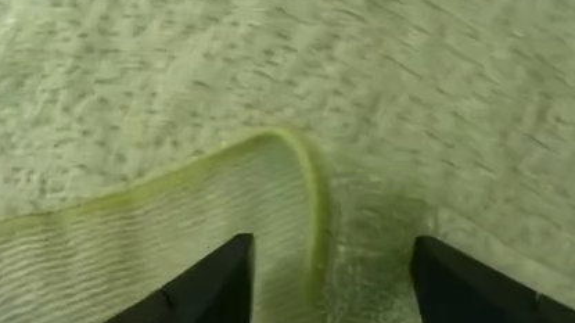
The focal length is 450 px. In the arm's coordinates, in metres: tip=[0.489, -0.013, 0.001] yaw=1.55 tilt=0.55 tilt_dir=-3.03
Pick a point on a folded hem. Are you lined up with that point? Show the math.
Folded hem: at (315, 246)
Going straight down, the gripper lands at: (342, 259)
Offset right in the image ≈ -0.007 m
Offset up in the image ≈ 0.003 m
Image right, in the arm's axes = (cos(yaw), sin(yaw)) = (cos(1.55), sin(1.55)) = (0.021, 1.000)
Image up, in the arm's axes = (-sin(yaw), cos(yaw)) = (-1.000, 0.021)
Move = offset right × image right + offset up × image up = -0.007 × (0.021, 1.000) + 0.003 × (-1.000, 0.021) = (-0.003, -0.007) m
New position = tip + move = (0.489, -0.013) + (-0.003, -0.007) = (0.486, -0.020) m
Length of the move = √((-0.003)² + (-0.007)²) = 0.008 m
Lined up (within 0.02 m)? 0.008 < 0.02, so yes
